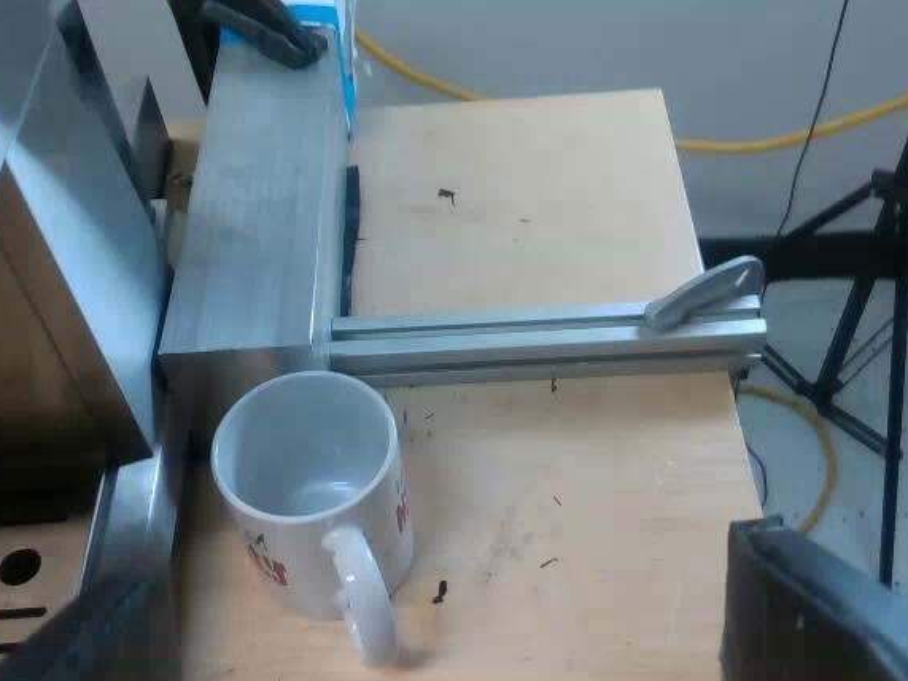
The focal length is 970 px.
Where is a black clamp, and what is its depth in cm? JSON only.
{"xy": [269, 27], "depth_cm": 63.9}
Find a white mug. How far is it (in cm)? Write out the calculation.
Pixel: (312, 498)
Endpoints: (292, 373), (331, 618)
Span in pixels = sqrt((331 - 292)^2 + (618 - 373)^2) = 248 px
Real span ≈ 11.9 cm
Distance from the camera = focal length * real span / span in pixels = 970 * 11.9 / 248 = 46.5 cm
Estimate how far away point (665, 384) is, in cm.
54.5
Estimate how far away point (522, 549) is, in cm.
48.7
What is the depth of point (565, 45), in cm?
108.2
